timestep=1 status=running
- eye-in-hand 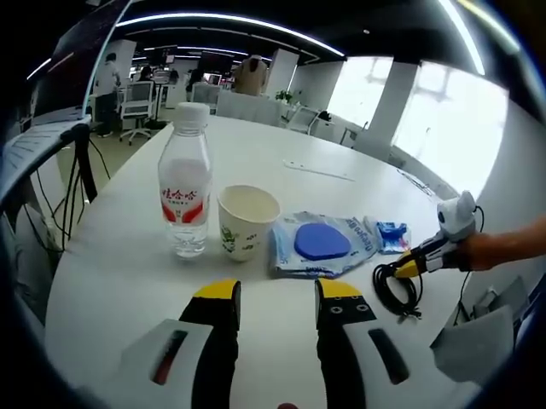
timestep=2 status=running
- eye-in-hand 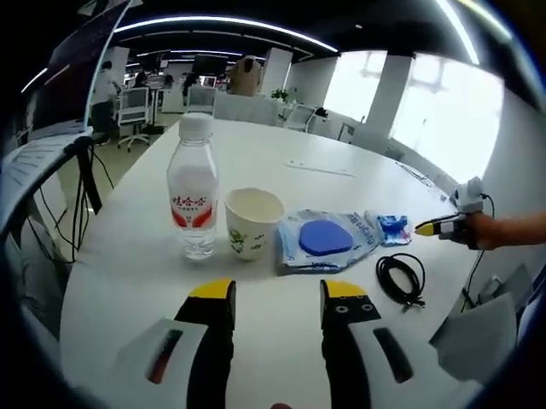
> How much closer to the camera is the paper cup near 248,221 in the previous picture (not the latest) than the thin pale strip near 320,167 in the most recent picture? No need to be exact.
44 centimeters.
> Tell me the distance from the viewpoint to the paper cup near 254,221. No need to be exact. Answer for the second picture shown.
19 centimeters.
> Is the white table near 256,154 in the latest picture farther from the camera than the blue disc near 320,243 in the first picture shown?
Yes.
